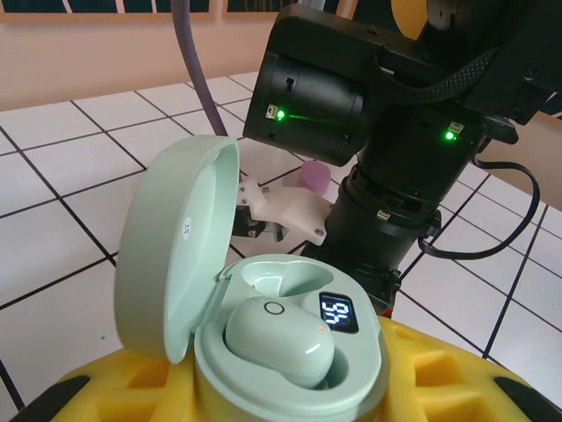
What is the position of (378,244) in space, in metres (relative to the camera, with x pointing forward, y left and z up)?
(0.210, -0.060, -0.019)

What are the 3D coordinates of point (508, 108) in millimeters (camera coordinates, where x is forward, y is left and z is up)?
(146, -98, 44)

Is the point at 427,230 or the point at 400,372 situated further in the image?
the point at 427,230

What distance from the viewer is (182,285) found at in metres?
0.080

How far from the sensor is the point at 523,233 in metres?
0.494

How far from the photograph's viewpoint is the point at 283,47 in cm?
15.9

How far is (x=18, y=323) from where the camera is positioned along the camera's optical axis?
0.835 feet

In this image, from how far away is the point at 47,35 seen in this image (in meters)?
0.449

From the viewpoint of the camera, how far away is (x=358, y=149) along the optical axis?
17.8 centimetres

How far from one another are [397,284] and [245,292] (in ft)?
0.533

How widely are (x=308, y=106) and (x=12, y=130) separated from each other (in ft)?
1.408

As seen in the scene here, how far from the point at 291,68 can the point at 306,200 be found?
11.2 centimetres

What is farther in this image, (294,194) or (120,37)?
(120,37)

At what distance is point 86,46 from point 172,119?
0.151 meters

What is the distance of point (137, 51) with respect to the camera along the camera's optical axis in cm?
55.0

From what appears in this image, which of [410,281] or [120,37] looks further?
[120,37]

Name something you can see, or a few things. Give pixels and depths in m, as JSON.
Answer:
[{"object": "small display", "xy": [339, 312], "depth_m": 0.080}, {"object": "mint-green charging case", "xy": [255, 384], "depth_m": 0.057}]

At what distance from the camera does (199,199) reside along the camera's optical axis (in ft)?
0.291
